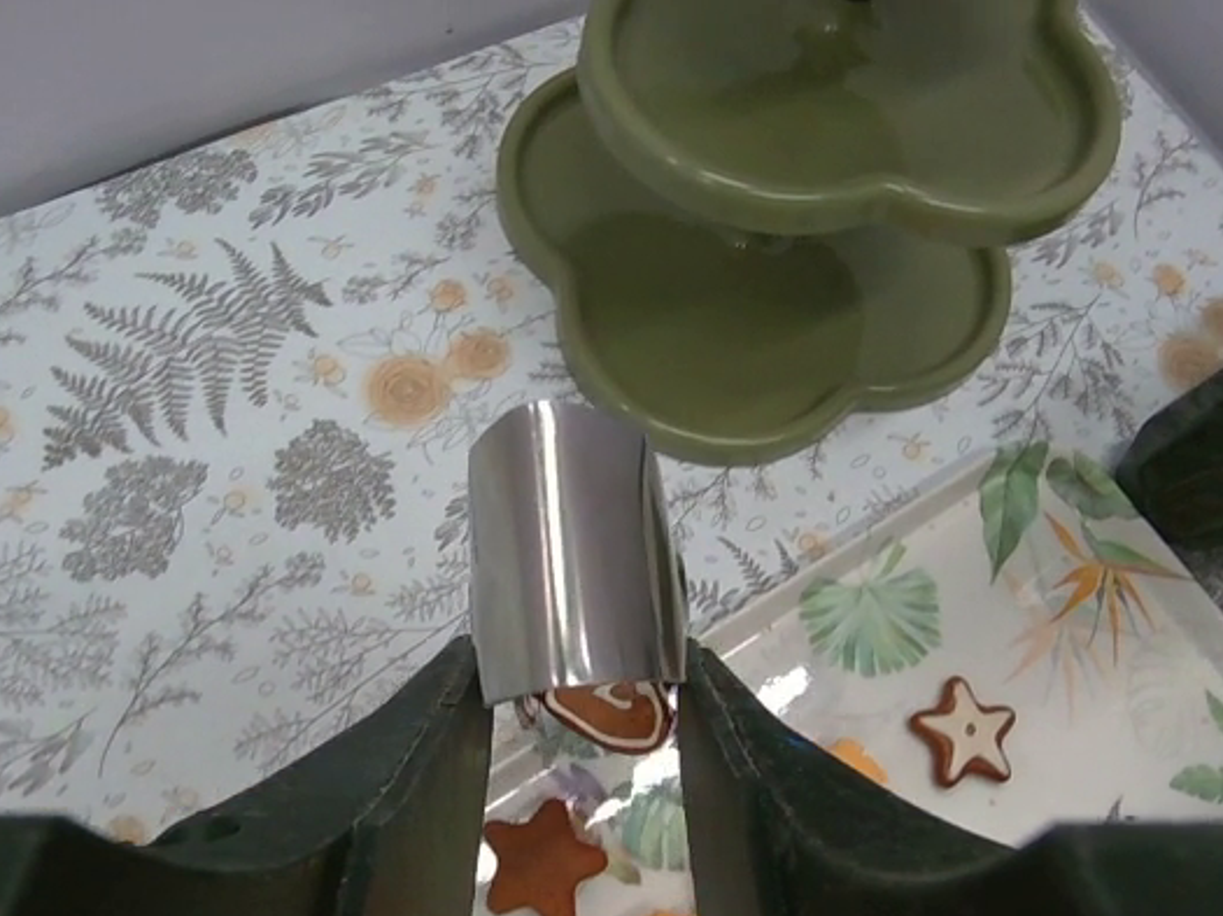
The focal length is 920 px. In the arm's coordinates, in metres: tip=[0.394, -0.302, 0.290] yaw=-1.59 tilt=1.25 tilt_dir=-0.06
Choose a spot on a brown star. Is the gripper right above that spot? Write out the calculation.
Brown star: at (543, 854)
Going straight down, the gripper lands at: (585, 664)
Offset right in the picture ≈ 0.009 m, after correcting for the viewing angle (in raw pixels, the point is left of the landing spot)
Offset up in the picture ≈ -0.018 m
Picture right, in the arm's axes = (cos(yaw), sin(yaw)) = (cos(-1.59), sin(-1.59)) = (-0.019, -1.000)
Picture up, in the arm's axes = (-sin(yaw), cos(yaw)) = (1.000, -0.019)
Move = offset right × picture right + offset up × picture up = 0.009 × (-0.019, -1.000) + (-0.018) × (1.000, -0.019) = (-0.018, -0.009) m
Goal = tip + move = (0.394, -0.302) + (-0.018, -0.009) = (0.376, -0.311) m
Distance to move = √((-0.018)² + (-0.009)²) = 0.02012 m
Lined up (within 0.02 m)? 0.02012 ≥ 0.02, so no
